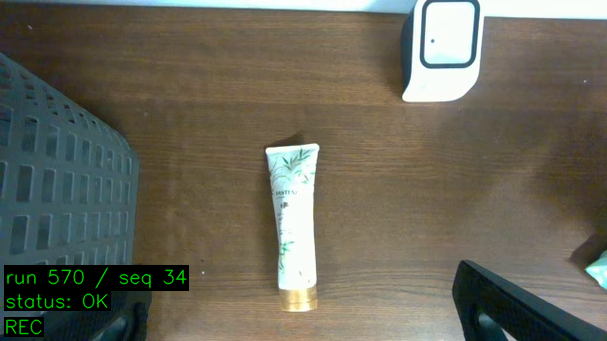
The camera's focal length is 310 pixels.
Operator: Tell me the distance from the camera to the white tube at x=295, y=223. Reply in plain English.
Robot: About 0.390m.
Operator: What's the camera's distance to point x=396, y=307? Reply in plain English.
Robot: The camera is 0.420m from point x=396, y=307.
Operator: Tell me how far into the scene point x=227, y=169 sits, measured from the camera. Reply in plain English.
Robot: Approximately 0.438m.
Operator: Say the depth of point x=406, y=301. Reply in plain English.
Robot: I'd estimate 0.421m.
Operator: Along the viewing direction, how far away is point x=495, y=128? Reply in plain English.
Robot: About 0.453m from the camera.
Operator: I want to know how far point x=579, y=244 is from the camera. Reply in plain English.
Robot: About 0.434m from the camera.
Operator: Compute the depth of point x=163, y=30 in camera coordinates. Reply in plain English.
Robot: Roughly 0.462m.
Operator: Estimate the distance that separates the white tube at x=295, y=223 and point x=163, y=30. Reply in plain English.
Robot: It comes to 0.351m.
